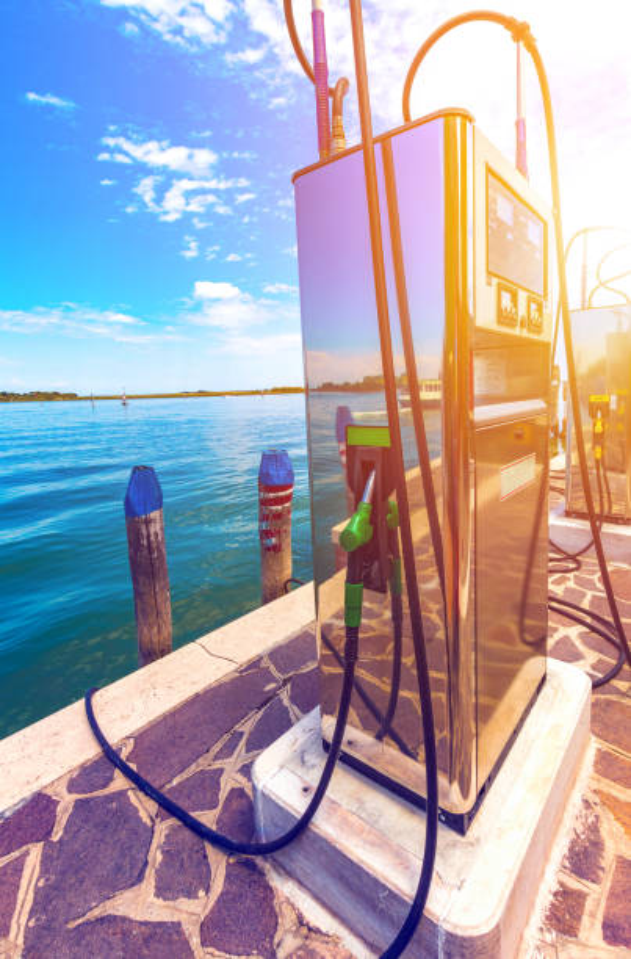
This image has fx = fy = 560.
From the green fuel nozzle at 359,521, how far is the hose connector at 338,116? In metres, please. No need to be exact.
1.0 m
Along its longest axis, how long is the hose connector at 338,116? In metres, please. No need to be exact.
0.2 m
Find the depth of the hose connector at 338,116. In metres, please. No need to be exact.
1.3 m
